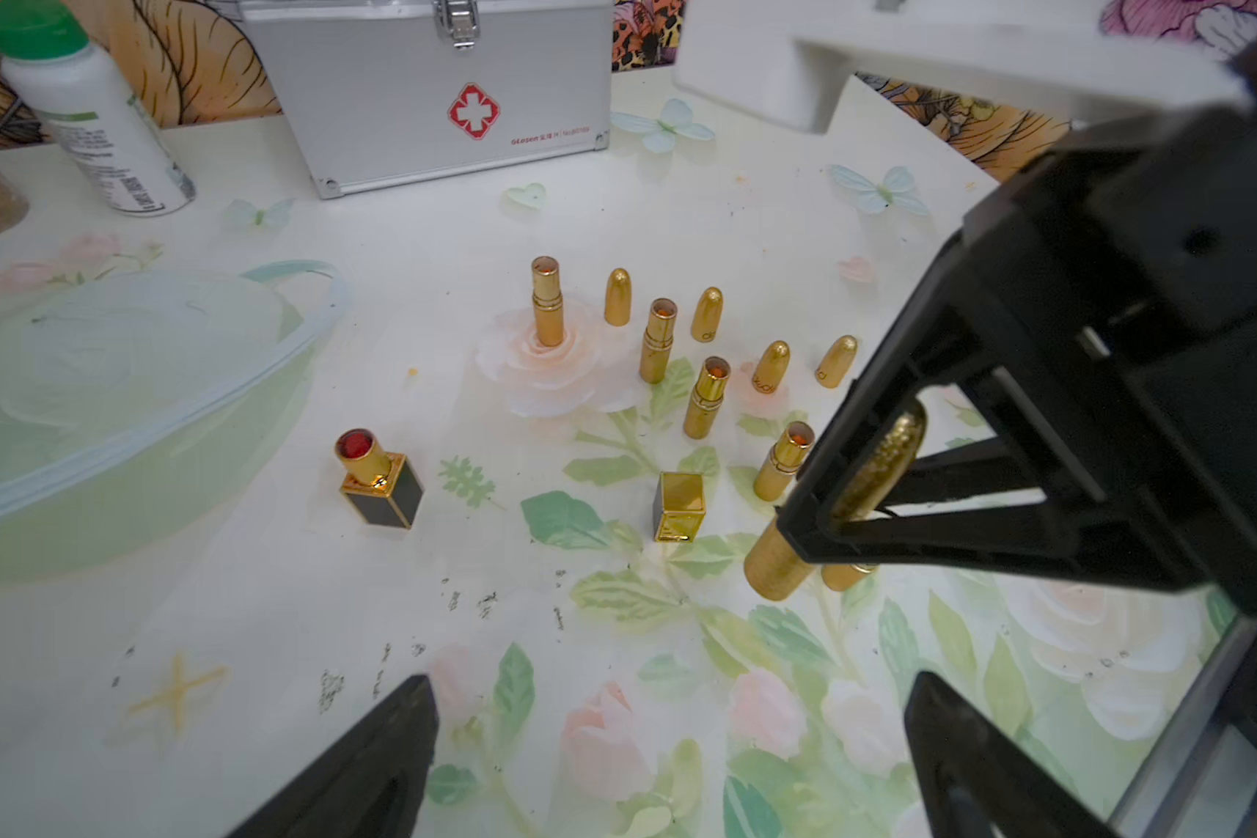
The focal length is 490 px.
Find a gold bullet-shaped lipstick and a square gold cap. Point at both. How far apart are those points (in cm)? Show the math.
Gold bullet-shaped lipstick: at (665, 309), depth ≈ 30.6 cm
Square gold cap: at (680, 508), depth ≈ 25.9 cm
Offset in the image plane ≈ 10.8 cm
Depth offset = 30.6 − 25.9 = 4.7 cm
Total distance = √(offset in the image plane² + depth offset²) = √(10.8² + 4.7²) = 11.8 cm
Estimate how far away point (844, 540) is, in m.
0.13
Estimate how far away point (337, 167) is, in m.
0.38
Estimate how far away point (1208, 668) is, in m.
0.30
